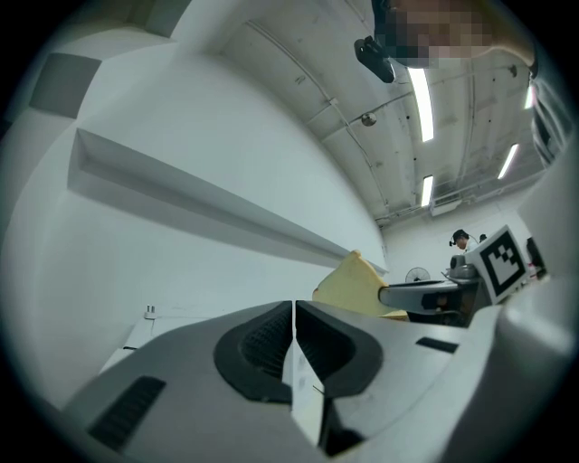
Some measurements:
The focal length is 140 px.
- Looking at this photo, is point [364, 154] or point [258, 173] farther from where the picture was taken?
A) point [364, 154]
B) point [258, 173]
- A)
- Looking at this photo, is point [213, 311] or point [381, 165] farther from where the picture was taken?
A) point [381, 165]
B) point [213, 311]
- A)
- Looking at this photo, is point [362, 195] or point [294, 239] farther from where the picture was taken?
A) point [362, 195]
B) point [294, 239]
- A)
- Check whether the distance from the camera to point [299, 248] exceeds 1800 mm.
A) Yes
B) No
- B)
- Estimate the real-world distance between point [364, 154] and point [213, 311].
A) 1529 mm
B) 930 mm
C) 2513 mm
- C)
